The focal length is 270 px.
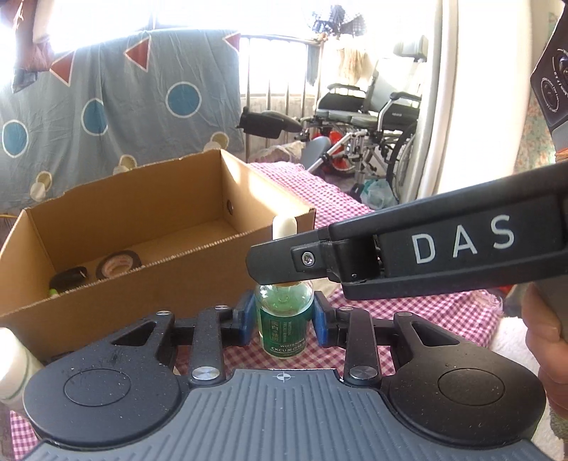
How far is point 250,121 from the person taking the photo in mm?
1148

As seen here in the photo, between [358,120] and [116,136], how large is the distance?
49.54 inches

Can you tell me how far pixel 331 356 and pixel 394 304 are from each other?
10.2 cm

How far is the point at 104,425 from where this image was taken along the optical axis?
0.035 m

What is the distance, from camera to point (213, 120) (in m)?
1.434

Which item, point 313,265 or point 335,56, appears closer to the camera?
point 313,265

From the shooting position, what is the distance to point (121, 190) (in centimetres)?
29.5

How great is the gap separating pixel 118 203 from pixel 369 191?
120.0 cm

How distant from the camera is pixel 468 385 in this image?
4.7 cm

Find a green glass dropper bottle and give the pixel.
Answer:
[284, 328]

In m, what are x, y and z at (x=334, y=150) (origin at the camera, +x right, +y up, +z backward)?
(0.205, 0.348, -1.067)

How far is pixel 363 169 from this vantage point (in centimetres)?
134.8

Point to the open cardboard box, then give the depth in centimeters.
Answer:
(142, 287), 15.3 centimeters

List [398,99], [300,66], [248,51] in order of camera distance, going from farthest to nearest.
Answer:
[300,66] > [248,51] > [398,99]

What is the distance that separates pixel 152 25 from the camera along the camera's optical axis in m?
1.081

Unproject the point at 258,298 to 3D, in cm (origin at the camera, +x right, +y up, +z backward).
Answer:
(-1.2, -3.0, -12.1)

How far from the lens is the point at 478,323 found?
0.240 m

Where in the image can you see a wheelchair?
(373, 117)

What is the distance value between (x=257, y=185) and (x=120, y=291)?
19.3 cm

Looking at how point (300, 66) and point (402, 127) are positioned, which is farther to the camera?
point (300, 66)
